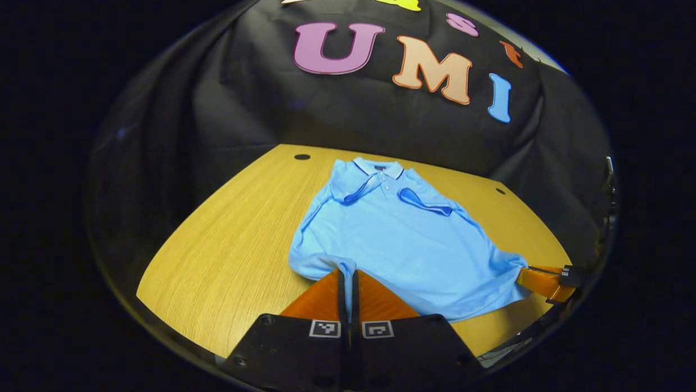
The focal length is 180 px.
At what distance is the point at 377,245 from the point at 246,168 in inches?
16.21

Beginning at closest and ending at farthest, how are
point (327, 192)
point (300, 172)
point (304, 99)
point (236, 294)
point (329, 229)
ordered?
point (236, 294), point (329, 229), point (327, 192), point (300, 172), point (304, 99)

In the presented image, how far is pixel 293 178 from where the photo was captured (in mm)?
424

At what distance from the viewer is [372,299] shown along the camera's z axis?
0.096 metres

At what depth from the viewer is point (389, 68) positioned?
17.52 inches

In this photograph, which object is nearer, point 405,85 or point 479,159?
point 405,85

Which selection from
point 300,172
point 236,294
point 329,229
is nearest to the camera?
point 236,294

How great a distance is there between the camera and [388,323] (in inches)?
2.54

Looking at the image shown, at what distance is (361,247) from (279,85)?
2.082ft

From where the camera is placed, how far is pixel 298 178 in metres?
0.428

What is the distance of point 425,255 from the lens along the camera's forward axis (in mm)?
258

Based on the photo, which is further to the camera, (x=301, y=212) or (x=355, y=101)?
(x=355, y=101)

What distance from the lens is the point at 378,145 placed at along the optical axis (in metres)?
0.633

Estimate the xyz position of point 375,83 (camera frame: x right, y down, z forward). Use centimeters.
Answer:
(9.0, -42.8, 49.0)

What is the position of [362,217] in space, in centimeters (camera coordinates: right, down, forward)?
(2.7, 4.4, 32.9)

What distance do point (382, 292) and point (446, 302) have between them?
0.158 meters

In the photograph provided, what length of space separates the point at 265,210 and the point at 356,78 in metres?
0.537

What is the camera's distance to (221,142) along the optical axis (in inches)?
21.78

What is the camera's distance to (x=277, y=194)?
357mm

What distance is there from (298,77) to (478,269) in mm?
765

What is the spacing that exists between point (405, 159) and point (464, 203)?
1.024 feet

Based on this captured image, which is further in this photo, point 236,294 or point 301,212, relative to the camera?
point 301,212

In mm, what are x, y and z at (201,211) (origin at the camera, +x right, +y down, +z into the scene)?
(-287, 31, 263)
